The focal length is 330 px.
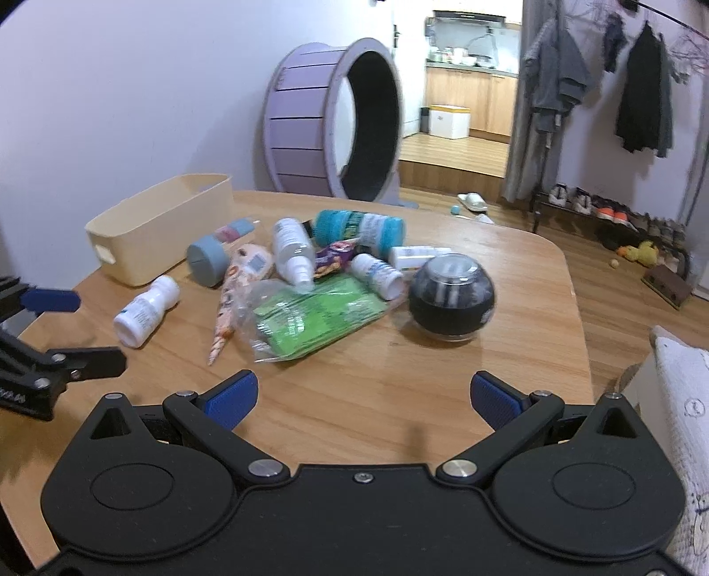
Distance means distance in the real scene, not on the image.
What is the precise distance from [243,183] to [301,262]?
3.675 feet

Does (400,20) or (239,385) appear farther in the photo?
(400,20)

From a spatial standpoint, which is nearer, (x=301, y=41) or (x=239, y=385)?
(x=239, y=385)

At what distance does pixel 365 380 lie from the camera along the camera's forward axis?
0.23 meters

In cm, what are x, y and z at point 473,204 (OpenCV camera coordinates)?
(62.2, -51.0, 175.2)

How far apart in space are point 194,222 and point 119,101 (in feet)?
2.37

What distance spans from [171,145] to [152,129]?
0.10 meters

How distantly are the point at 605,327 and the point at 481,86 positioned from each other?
278.9 centimetres

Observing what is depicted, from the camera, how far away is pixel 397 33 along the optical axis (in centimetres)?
200.4

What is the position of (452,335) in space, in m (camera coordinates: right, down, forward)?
(0.066, 0.030, 0.239)

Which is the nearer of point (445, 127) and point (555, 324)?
point (555, 324)

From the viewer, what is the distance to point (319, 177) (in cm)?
112.5

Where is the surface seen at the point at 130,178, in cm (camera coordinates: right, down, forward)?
(-69.5, -34.5, 76.3)

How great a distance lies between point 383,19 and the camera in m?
1.76

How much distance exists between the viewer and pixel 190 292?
312 millimetres

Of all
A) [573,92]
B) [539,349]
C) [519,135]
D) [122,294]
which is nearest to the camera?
[539,349]

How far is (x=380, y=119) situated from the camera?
5.243 feet

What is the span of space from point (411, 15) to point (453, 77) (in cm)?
84.1

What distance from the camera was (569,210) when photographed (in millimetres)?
1469

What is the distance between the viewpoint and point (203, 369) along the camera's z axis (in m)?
0.23

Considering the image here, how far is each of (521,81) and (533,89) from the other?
0.392ft

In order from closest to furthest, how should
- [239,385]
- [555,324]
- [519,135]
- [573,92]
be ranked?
[239,385]
[555,324]
[573,92]
[519,135]

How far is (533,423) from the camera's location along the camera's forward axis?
0.07m
